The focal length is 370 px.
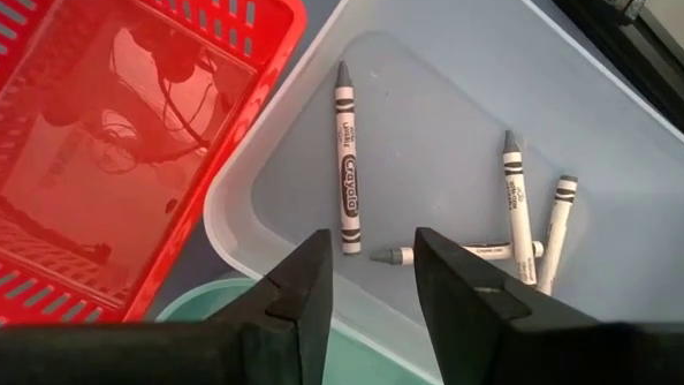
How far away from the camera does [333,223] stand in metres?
0.178

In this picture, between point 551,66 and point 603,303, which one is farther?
point 603,303

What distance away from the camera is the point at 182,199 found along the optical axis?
0.164 meters

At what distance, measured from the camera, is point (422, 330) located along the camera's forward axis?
0.617 ft

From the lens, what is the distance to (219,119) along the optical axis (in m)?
0.166

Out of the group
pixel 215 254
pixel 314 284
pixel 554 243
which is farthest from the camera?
pixel 554 243

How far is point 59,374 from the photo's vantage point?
36mm

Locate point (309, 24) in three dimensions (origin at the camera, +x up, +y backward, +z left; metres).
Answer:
(0.078, -0.174, 0.015)

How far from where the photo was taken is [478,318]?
0.068m

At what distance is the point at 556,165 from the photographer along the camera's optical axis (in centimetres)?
19.8

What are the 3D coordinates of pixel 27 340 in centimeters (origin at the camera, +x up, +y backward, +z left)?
(-1.4, -3.5, 3.0)

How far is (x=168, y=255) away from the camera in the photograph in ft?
0.372

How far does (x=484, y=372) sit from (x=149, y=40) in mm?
174

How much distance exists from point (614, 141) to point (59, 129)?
0.234m

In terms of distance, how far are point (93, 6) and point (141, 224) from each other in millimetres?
94

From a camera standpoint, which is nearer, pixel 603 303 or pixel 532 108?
pixel 532 108

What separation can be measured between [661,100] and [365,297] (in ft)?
0.627

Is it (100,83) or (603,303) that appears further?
(603,303)

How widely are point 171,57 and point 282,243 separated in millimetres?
96

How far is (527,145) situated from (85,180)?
211 millimetres

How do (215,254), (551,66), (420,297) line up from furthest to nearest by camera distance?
(215,254) → (551,66) → (420,297)

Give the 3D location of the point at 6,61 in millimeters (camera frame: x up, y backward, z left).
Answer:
(52, -146, 134)

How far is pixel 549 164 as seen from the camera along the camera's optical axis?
198 mm
